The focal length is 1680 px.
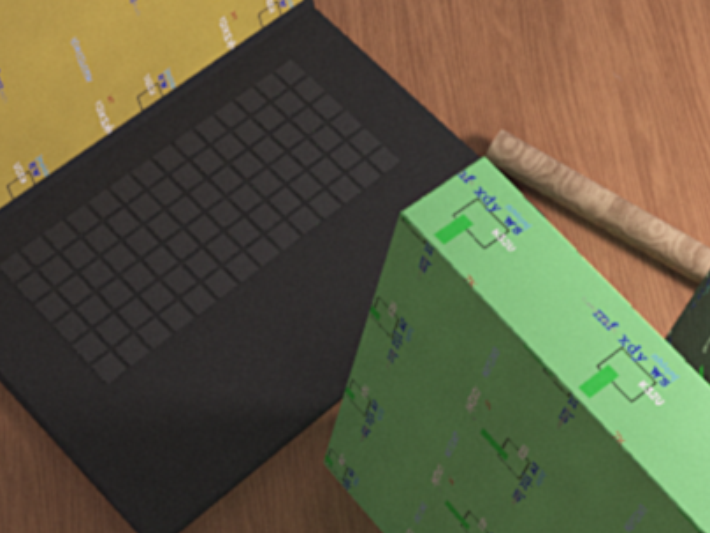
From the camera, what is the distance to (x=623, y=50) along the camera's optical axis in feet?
4.110

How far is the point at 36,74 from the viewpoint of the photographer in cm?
107.5

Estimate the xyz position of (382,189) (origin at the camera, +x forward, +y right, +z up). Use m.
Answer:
(1.150, 0.018, 0.053)

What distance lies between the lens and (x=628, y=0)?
50.27 inches

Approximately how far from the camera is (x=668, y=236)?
1.146 metres

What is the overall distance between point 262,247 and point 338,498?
7.02 inches

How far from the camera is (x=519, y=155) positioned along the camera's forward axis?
1164 millimetres

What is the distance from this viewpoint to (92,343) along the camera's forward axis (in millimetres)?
1061

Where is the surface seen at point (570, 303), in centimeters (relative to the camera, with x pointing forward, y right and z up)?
(78.2, 9.9, -1.7)

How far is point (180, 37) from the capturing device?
114.5 centimetres

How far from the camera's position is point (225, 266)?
110.2 cm
